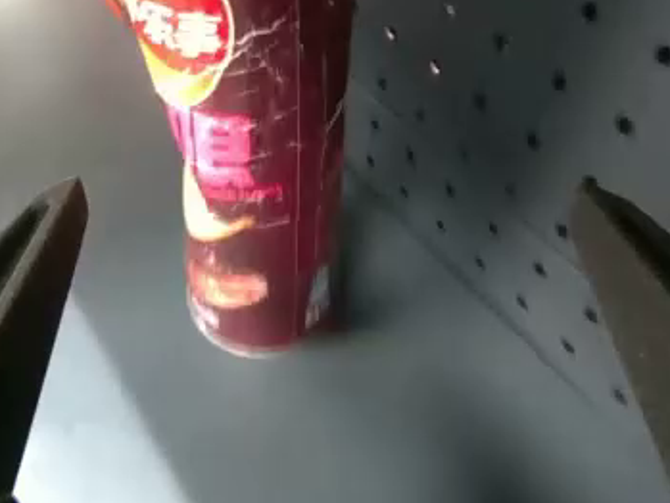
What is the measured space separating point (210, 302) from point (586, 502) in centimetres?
16.2

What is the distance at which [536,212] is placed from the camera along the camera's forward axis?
236 millimetres

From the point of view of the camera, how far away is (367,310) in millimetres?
288

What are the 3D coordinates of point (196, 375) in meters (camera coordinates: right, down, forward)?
(-0.059, 0.052, 0.264)

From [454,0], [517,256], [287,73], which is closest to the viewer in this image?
[287,73]

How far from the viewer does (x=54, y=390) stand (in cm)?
25.4

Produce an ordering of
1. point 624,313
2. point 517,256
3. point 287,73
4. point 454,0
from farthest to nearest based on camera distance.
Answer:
point 517,256 → point 454,0 → point 287,73 → point 624,313

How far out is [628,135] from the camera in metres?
0.188

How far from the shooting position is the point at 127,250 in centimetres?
29.4

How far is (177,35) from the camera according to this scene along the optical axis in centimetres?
14.1

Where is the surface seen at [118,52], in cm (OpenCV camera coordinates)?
(-13.4, -12.3, 37.1)

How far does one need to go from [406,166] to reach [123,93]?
176 mm

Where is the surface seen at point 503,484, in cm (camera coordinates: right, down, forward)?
(6.4, 8.9, 25.0)

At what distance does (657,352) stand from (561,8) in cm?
12.2

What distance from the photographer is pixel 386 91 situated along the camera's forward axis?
272 mm

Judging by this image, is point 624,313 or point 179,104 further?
point 179,104

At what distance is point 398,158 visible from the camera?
0.953 ft

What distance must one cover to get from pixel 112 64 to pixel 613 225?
332 mm

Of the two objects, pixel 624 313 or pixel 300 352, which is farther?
pixel 300 352

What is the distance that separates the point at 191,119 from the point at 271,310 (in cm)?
9.2

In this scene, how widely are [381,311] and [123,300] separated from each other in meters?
0.116

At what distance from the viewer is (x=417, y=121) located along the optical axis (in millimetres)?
266

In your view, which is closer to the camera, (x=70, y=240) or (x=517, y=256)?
(x=70, y=240)
